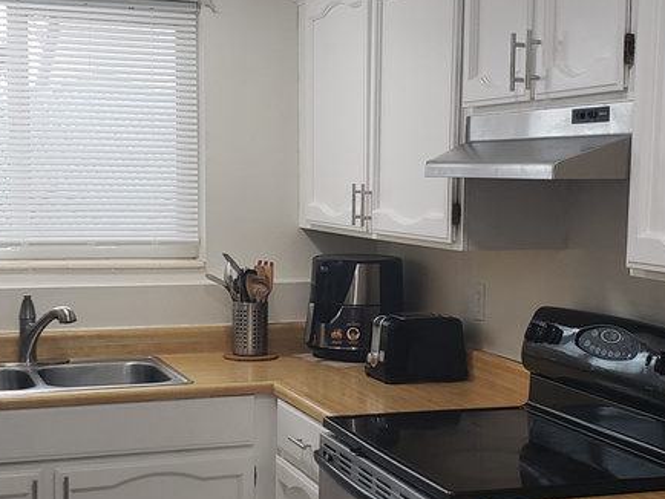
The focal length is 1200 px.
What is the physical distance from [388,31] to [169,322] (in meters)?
1.23

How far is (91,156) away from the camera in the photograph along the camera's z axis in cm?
385

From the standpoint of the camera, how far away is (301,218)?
4.01 metres

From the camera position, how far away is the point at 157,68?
3903mm

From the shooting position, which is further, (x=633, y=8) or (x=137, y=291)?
(x=137, y=291)

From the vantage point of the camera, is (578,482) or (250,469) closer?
(578,482)

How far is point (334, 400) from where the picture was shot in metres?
3.07

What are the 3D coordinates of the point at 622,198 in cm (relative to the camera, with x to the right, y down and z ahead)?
(67, -12, 278)

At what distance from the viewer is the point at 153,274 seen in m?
3.88

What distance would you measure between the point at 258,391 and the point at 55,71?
1.23m

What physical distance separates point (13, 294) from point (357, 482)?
161 cm

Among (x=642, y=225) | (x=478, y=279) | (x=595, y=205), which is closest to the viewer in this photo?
(x=642, y=225)

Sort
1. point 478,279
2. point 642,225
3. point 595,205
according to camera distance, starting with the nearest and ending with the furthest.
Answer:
1. point 642,225
2. point 595,205
3. point 478,279

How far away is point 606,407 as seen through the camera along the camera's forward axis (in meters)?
2.60

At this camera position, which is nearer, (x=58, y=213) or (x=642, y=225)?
(x=642, y=225)

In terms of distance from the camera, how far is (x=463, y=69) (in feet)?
9.46

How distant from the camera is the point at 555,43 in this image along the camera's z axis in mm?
2485

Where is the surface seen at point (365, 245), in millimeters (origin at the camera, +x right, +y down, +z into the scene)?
(114, -11, 4121)

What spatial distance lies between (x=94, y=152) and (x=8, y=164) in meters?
0.27

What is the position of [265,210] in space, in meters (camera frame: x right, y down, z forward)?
(-0.22, -0.13, 4.00)

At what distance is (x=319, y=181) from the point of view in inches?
151

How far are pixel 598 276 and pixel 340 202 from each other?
1.01 meters

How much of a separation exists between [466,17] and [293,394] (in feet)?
3.52
